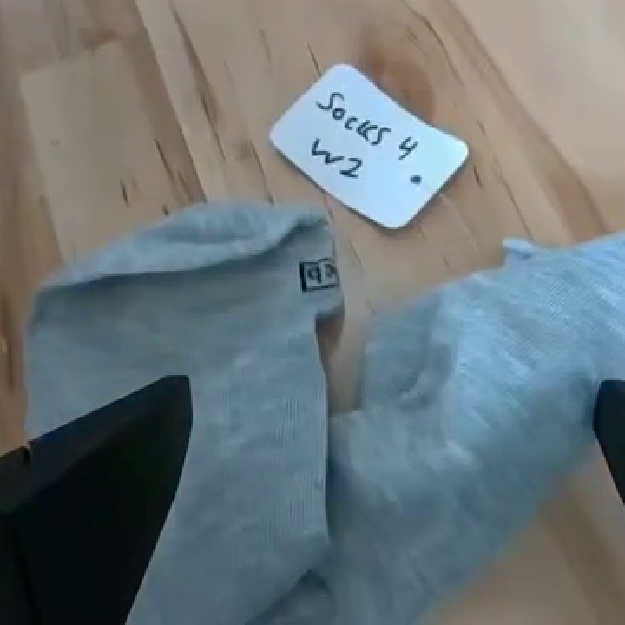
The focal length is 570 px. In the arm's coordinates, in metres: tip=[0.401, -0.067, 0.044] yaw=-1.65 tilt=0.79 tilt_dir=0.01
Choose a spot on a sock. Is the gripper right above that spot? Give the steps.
Sock: pixel (464, 440)
Spot straight below the gripper: (398, 431)
Error right in the picture ≈ 0.012 m
Error up in the picture ≈ -0.004 m
Picture right, in the arm's axes = (cos(yaw), sin(yaw)) = (cos(-1.65), sin(-1.65)) = (-0.079, -0.997)
Picture up, in the arm's axes = (-sin(yaw), cos(yaw)) = (0.997, -0.079)
Move = error right × picture right + error up × picture up = 0.012 × (-0.079, -0.997) + (-0.004) × (0.997, -0.079) = (-0.005, -0.012) m
Goal = tip + move = (0.401, -0.067) + (-0.005, -0.012) = (0.396, -0.079) m
Length of the move = √((-0.005)² + (-0.012)²) = 0.013 m
Lined up (within 0.02 m)? 0.013 < 0.02, so yes
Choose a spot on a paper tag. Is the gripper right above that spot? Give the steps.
Paper tag: pixel (379, 158)
Spot straight below the gripper: (398, 431)
Error right in the picture ≈ -0.003 m
Error up in the picture ≈ 0.082 m
Picture right, in the arm's axes = (cos(yaw), sin(yaw)) = (cos(-1.65), sin(-1.65)) = (-0.079, -0.997)
Picture up, in the arm's axes = (-sin(yaw), cos(yaw)) = (0.997, -0.079)
Move = error right × picture right + error up × picture up = -0.003 × (-0.079, -0.997) + 0.082 × (0.997, -0.079) = (0.082, -0.003) m
Goal = tip + move = (0.401, -0.067) + (0.082, -0.003) = (0.483, -0.070) m
Length of the move = √(0.082² + (-0.003)²) = 0.082 m
Lined up (within 0.02 m)? 0.082 ≥ 0.02, so no
